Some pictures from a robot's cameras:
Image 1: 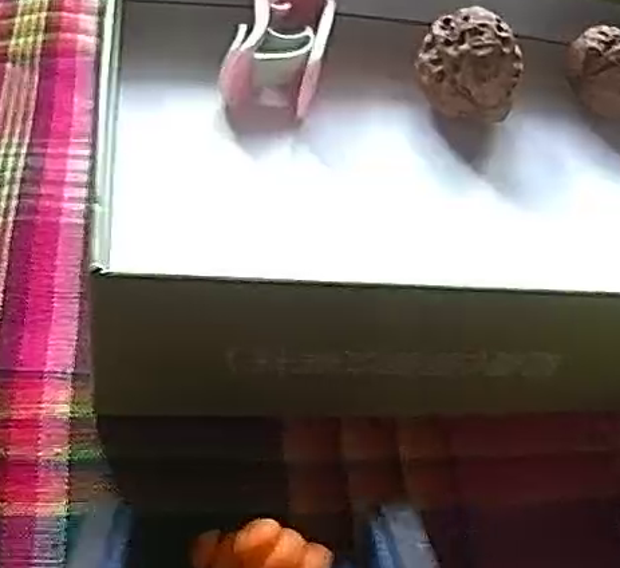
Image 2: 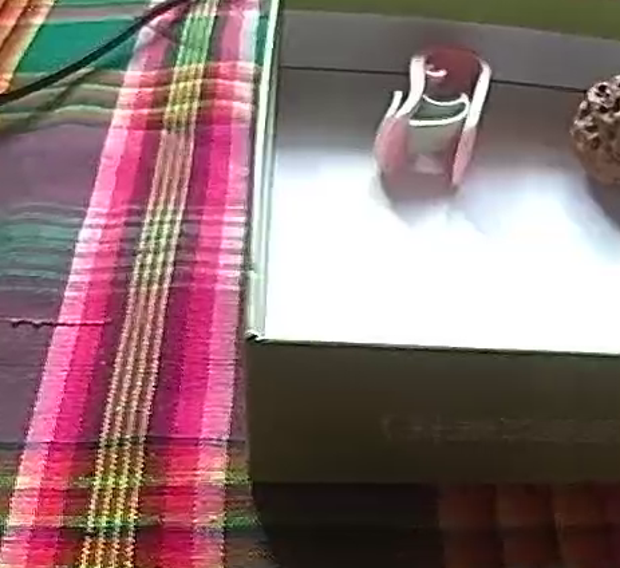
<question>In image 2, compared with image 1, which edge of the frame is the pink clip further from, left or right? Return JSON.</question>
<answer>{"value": "left"}</answer>
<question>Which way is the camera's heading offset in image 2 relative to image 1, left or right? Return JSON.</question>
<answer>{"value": "left"}</answer>
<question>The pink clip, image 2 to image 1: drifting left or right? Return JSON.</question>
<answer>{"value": "left"}</answer>
